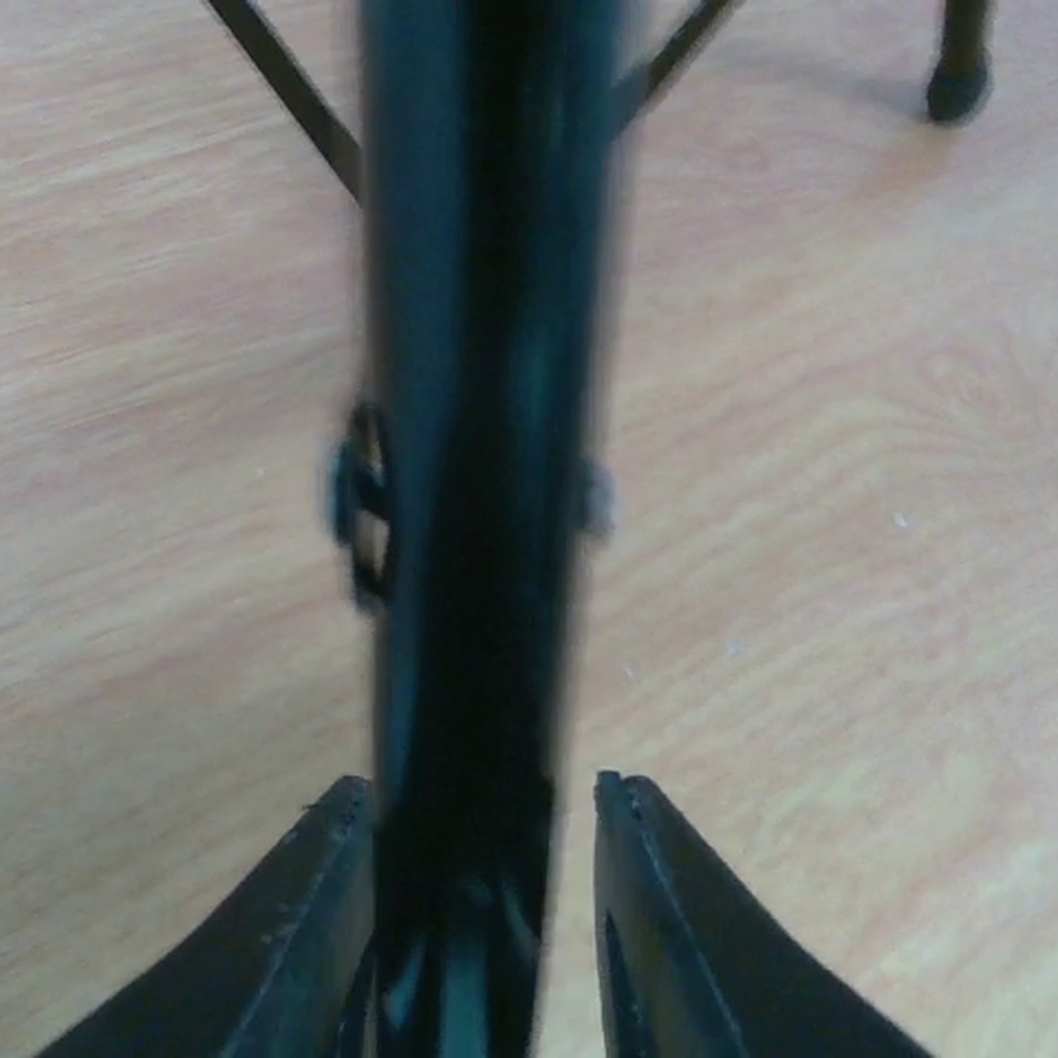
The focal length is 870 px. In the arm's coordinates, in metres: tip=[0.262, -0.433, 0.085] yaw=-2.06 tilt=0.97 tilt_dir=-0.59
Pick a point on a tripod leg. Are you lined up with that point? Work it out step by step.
Tripod leg: pixel (959, 87)
Spot straight below the gripper: (441, 899)
Error right in the image ≈ 0.154 m
Error up in the image ≈ 0.240 m
Image right, in the arm's axes = (cos(yaw), sin(yaw)) = (cos(-2.06), sin(-2.06)) = (-0.470, -0.883)
Image up, in the arm's axes = (-sin(yaw), cos(yaw)) = (0.883, -0.470)
Move = error right * image right + error up * image up = 0.154 * (-0.470, -0.883) + 0.240 * (0.883, -0.470) = (0.140, -0.249) m
Target = tip + move = (0.262, -0.433) + (0.140, -0.249) = (0.402, -0.682) m
Length of the move = sqrt(0.140^2 + (-0.249)^2) = 0.286 m
Lined up (within 0.02 m)? 0.286 >= 0.02, so no
